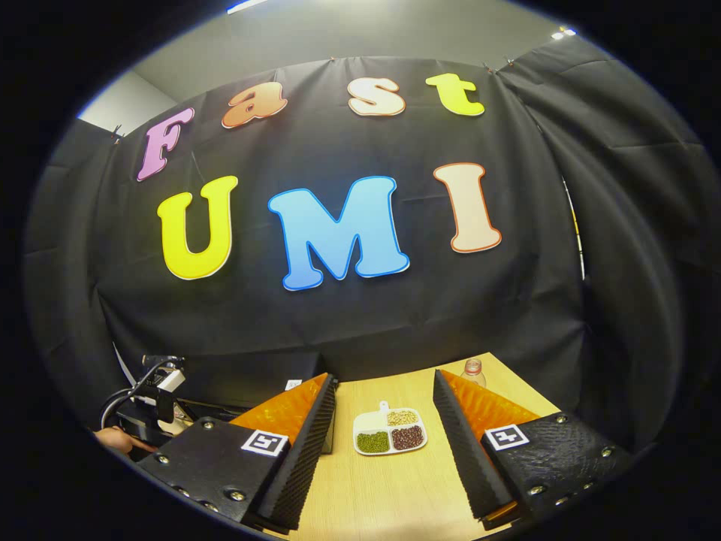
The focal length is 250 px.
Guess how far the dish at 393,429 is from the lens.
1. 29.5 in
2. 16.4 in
2.
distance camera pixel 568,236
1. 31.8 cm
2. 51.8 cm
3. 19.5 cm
2.
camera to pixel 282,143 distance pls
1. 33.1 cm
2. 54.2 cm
2.
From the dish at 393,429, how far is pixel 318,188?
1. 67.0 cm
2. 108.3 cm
1.
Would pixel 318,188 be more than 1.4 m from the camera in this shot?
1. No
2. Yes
1.
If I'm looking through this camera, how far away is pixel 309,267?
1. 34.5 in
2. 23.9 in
2.
